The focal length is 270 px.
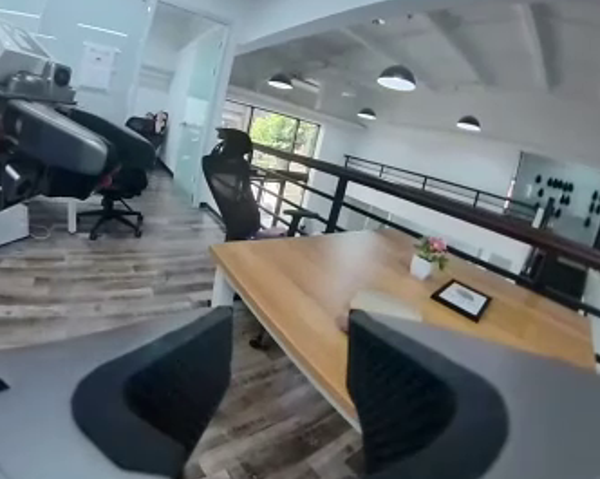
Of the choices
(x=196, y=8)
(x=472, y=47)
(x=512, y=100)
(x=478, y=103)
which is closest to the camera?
(x=196, y=8)

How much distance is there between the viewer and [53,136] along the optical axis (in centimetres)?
13.8

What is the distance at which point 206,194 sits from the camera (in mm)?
3477

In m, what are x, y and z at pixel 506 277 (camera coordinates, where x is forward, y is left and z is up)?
(1.110, -0.941, -0.209)

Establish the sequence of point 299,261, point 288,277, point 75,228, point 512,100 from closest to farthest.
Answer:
point 288,277 → point 299,261 → point 75,228 → point 512,100

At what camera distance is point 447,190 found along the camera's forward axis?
245.50 inches

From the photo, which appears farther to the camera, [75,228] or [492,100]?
[492,100]

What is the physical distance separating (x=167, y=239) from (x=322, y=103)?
5.544 m

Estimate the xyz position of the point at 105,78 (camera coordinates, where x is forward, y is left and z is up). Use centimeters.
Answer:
(210.1, 202.2, 157.0)

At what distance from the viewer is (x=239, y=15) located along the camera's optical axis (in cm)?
254.0

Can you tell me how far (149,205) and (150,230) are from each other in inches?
31.08

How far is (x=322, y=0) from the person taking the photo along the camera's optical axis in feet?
5.525

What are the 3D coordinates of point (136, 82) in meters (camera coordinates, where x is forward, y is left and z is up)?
(2.316, 1.774, 1.621)

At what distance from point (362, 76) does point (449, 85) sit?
2.119 m

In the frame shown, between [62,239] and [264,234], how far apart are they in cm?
170.4

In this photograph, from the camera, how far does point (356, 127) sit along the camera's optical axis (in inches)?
279.85

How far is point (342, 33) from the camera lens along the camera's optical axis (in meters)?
4.318

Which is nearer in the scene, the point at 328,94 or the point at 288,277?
the point at 288,277

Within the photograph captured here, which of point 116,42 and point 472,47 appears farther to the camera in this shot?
point 472,47

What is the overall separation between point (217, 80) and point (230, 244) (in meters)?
2.872

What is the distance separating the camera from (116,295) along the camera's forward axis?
1.505 metres

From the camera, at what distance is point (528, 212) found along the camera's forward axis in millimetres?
5350

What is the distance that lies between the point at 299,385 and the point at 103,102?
9.972 ft
